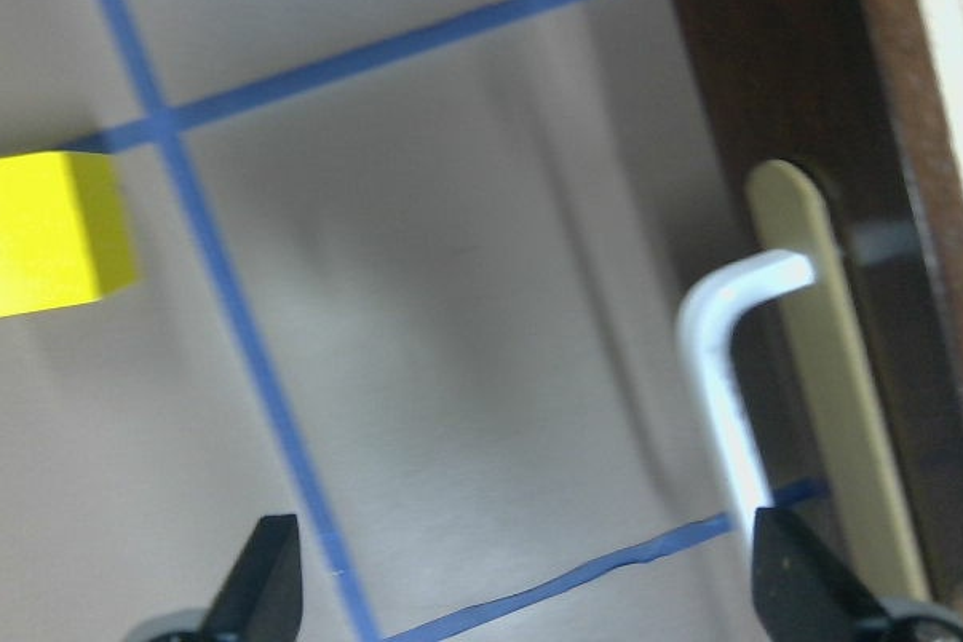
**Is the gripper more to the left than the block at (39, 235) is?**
no

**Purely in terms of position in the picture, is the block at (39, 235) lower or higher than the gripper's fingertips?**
higher

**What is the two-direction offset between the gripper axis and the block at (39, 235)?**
left: 15.2 cm / up: 5.6 cm

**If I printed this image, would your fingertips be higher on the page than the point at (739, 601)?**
yes

